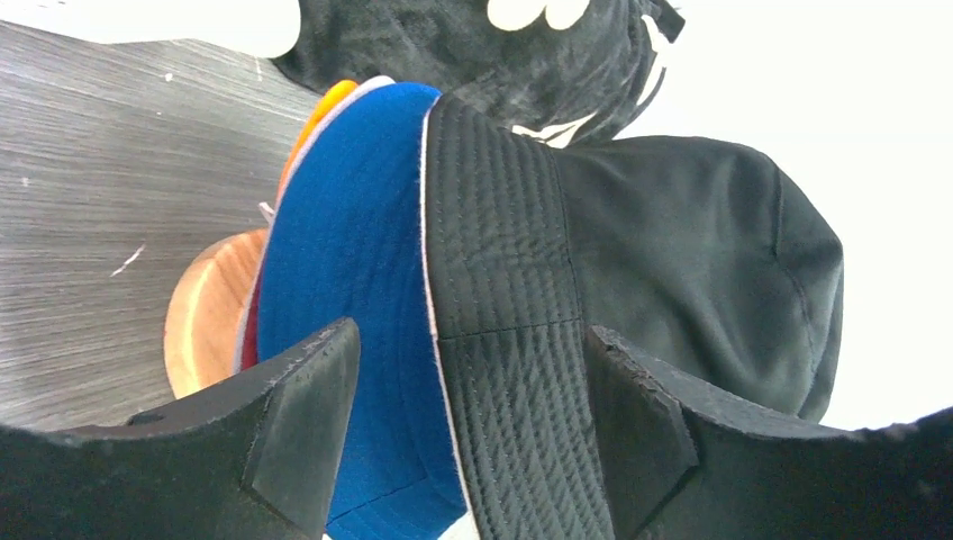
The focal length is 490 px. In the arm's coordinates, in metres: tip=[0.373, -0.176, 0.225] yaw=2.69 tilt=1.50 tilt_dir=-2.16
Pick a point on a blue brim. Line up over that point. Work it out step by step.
Blue brim: pixel (342, 267)
Where the gripper would land: (467, 331)
Error right in the picture ≈ -0.005 m
Error up in the picture ≈ 0.035 m
Picture right, in the arm's axes = (cos(yaw), sin(yaw)) = (cos(2.69), sin(2.69)) = (-0.900, 0.436)
Picture up, in the arm's axes = (-sin(yaw), cos(yaw)) = (-0.436, -0.900)
Move = error right · picture right + error up · picture up = -0.005 · (-0.900, 0.436) + 0.035 · (-0.436, -0.900) = (-0.011, -0.034) m
Target = tip + move = (0.373, -0.176) + (-0.011, -0.034) = (0.362, -0.210) m
Distance to move = √((-0.011)² + (-0.034)²) = 0.036 m
Lined up already (within 0.02 m)? 0.036 ≥ 0.02, so no
